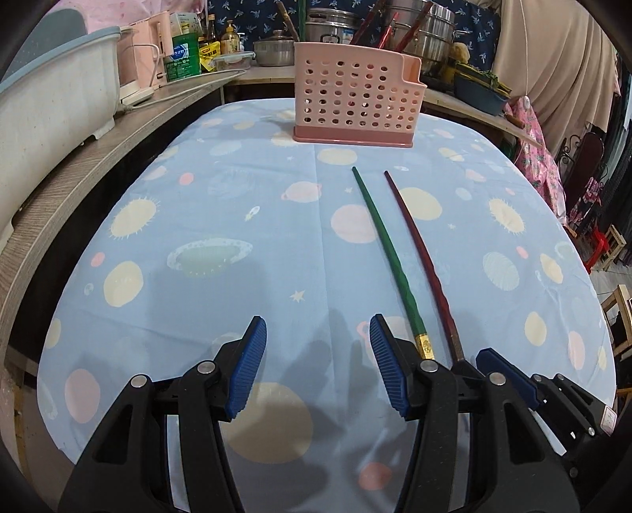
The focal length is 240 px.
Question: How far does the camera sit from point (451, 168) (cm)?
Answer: 30.0

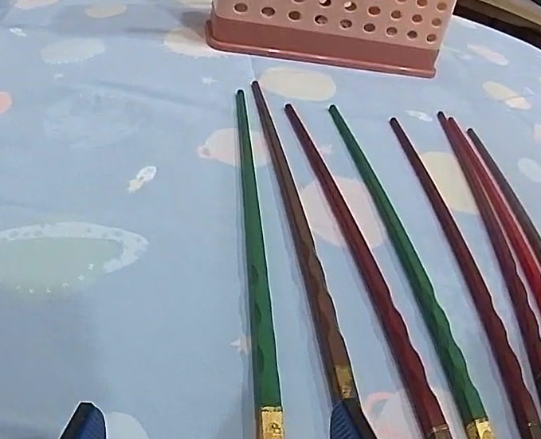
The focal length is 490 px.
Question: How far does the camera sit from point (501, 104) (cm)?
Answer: 37.1

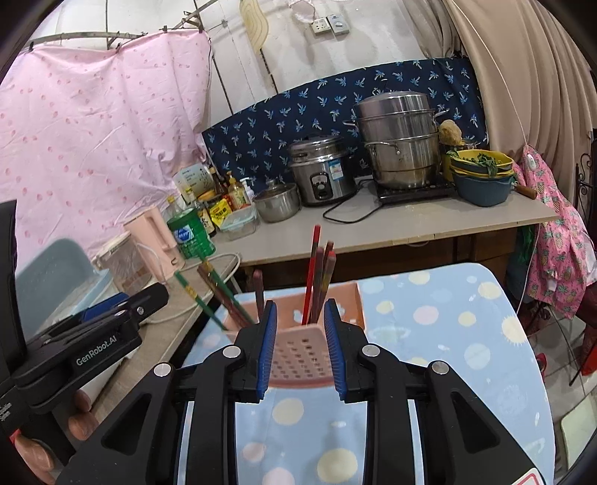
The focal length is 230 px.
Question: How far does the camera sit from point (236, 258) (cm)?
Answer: 68.1

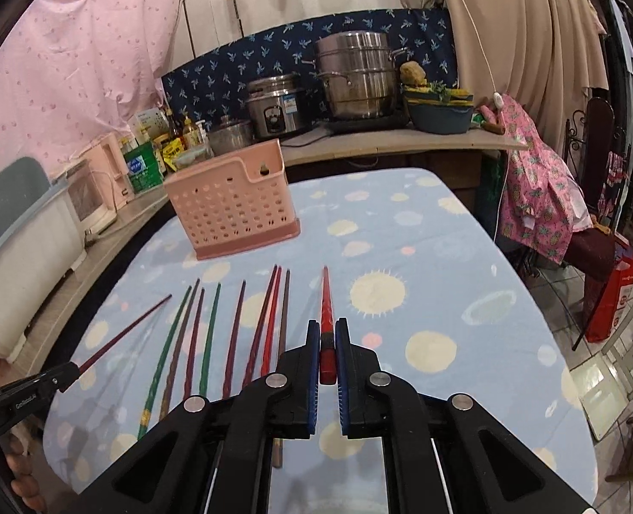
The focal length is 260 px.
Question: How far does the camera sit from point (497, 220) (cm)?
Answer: 79.7

